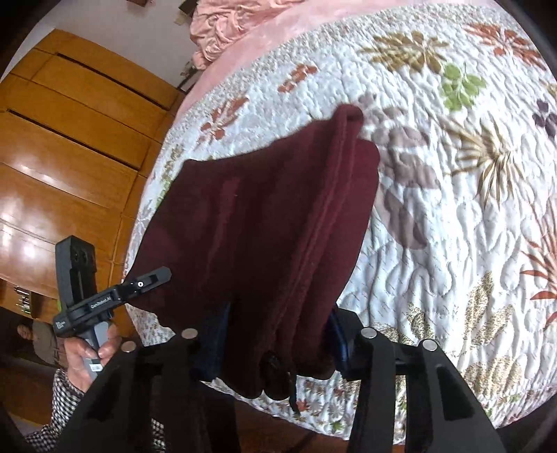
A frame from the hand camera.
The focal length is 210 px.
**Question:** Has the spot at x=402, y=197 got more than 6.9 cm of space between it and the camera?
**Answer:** Yes.

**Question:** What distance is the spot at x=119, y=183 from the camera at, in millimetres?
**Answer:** Somewhere near 1335 mm.

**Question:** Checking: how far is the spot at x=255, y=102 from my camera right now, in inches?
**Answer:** It's roughly 12.8 in from the lens.

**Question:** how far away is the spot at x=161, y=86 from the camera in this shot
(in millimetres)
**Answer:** That's 1576 mm.

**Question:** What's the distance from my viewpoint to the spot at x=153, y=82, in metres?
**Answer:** I'd estimate 1.485 m.

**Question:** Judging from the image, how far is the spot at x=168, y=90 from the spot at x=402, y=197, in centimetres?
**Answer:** Close to 249.0 cm.

